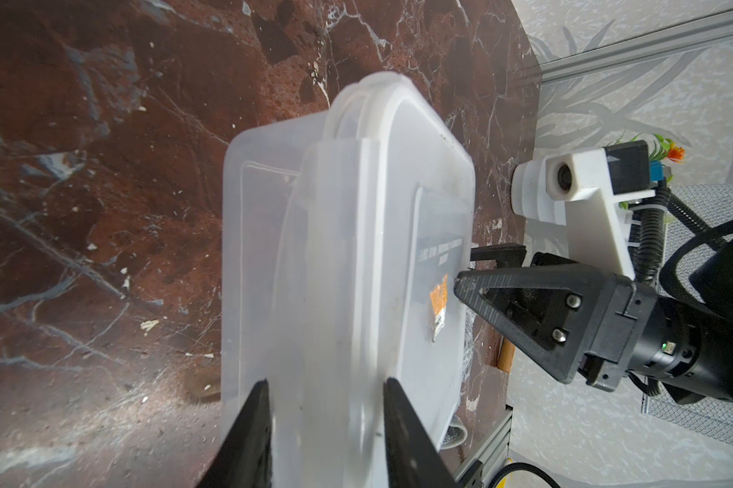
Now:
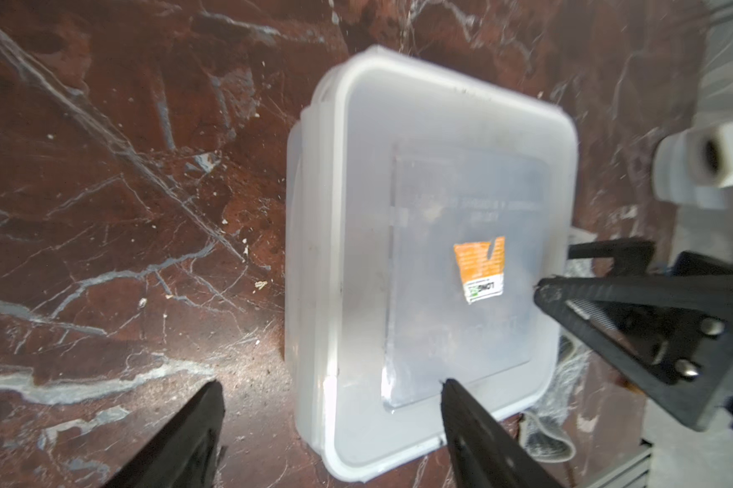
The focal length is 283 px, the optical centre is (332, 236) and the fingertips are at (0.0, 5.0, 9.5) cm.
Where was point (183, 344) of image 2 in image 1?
[19, 427]
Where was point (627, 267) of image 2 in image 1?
[508, 265]
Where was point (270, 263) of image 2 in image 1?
[162, 296]
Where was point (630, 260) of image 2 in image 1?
[510, 260]
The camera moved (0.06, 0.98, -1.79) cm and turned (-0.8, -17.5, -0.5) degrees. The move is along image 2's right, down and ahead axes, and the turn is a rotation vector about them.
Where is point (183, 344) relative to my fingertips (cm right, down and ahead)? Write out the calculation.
Same point in image 1: (19, 427)
Lens distortion: small
Without the rotation = (19, 427) rotated by (0.8, 17.5, 0.5) degrees = (166, 378)
Parallax in y = 378 - 344 = 34 px
Pixels from centre = 378 - 236 = 142 px
Depth = (focal length * move down - pixels from centre * move ahead) / parallax = (283 * 0.98 - 142 * (-1.79)) / 34 = (277.34 - (-254.18)) / 34 = 531.52 / 34 = 15.6 cm
Right of the camera: about -8.3 cm
Down from the camera: about 5.6 cm
Offset = (right, down, depth) - fingertips = (-8.3, 5.6, 15.6) - (0.0, 5.0, 9.5) = (-8.3, 0.6, 6.1) cm
Between the fingers? no
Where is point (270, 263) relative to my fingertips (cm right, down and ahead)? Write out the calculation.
Same point in image 1: (162, 296)
Lens distortion: small
Without the rotation = (162, 296) rotated by (0.8, 17.5, 0.5) degrees = (264, 284)
Parallax in y = 284 - 263 = 21 px
Pixels from centre = 284 - 236 = 48 px
Depth = (focal length * move down - pixels from centre * move ahead) / parallax = (283 * 0.98 - 48 * (-1.79)) / 21 = (277.34 - (-85.92)) / 21 = 363.26 / 21 = 17.3 cm
Right of the camera = (x - centre x) * depth / focal length = (270 - 332) * 17.3 / 283 = -3.8 cm
Down from the camera = (y - centre y) * depth / focal length = (263 - 236) * 17.3 / 283 = 1.7 cm
Offset = (right, down, depth) - fingertips = (-3.8, 1.7, 17.3) - (0.0, 5.0, 9.5) = (-3.8, -3.3, 7.8) cm
Between the fingers? no
